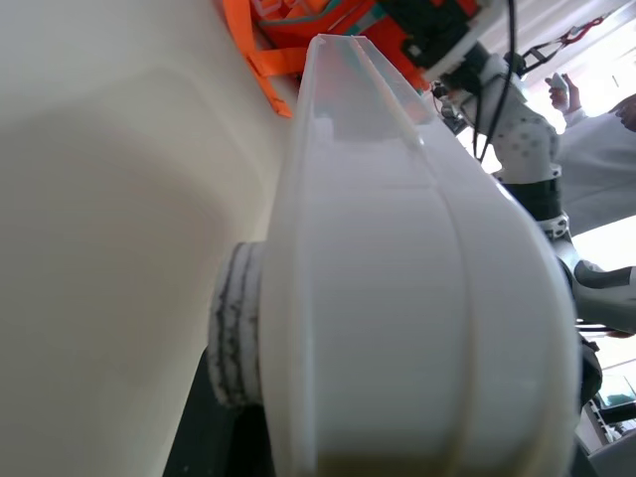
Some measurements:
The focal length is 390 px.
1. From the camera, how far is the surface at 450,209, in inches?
About 2.7 inches.
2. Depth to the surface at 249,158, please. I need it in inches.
About 10.3 inches.
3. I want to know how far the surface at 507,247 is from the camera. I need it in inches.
About 2.5 inches.
